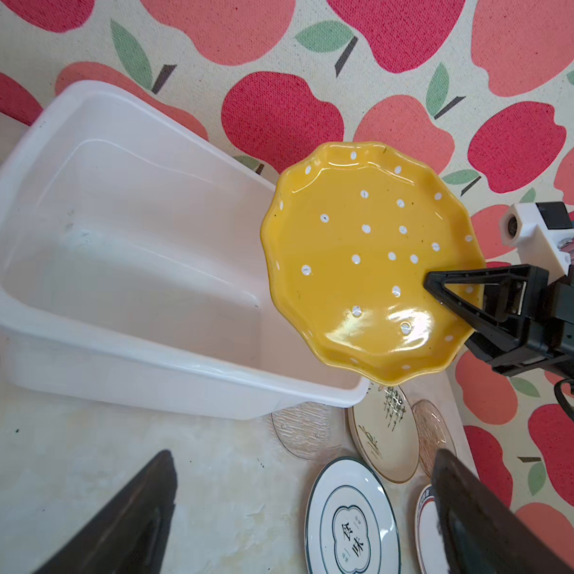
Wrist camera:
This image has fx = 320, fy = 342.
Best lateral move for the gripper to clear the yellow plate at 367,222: left.
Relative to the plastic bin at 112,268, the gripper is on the right.
